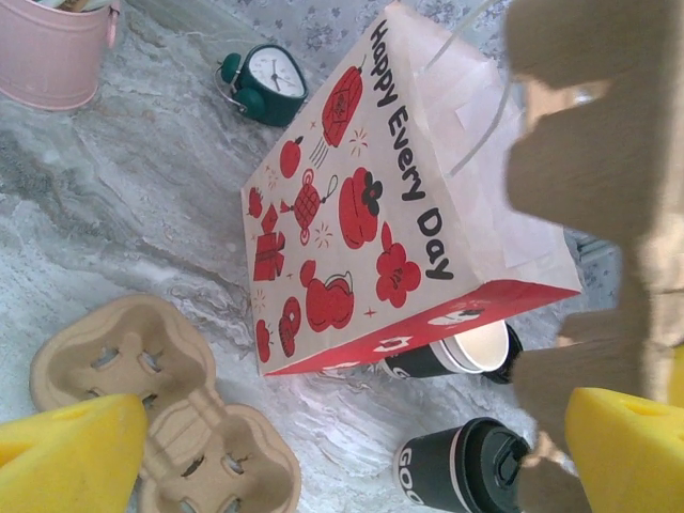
1. With y measured upward from the image's bottom edge, which of the brown cup carrier or the teal alarm clock comes first when sorting by y descending? Return JSON.
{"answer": "the teal alarm clock"}
2. For a loop over y counting up from 0 in top-left-origin pixel coordinates, which is reached first, the teal alarm clock or the brown cup carrier? Return JSON.
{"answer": "the teal alarm clock"}
3. A crop window starts centred on the image; to move it farther from the brown cup carrier, should it slide right or left? Return JSON.
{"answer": "right"}
